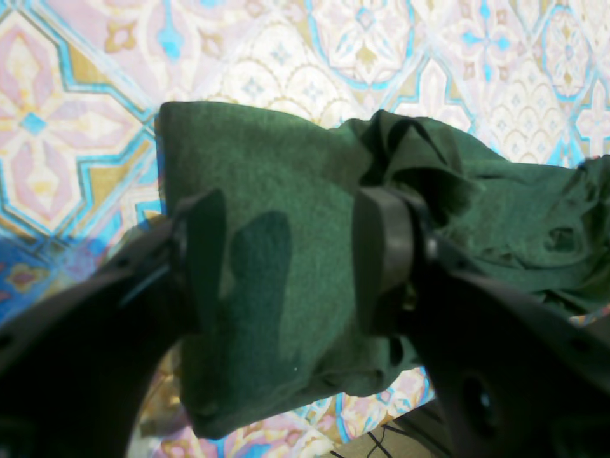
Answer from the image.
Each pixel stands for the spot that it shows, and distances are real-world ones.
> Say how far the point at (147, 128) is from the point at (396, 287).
roughly 14.7 cm
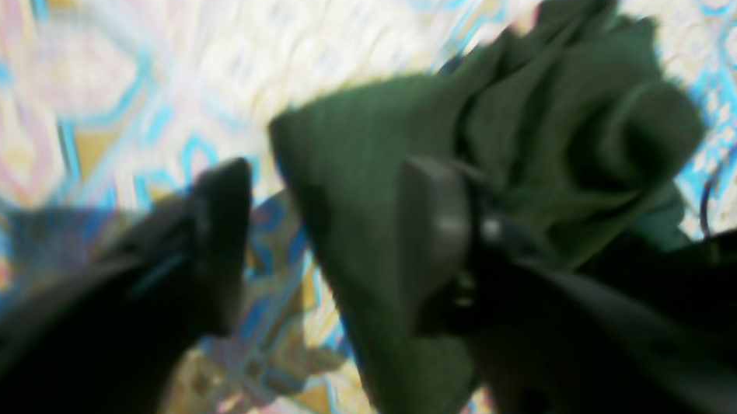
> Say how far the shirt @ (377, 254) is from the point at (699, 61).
roughly 29.5 cm
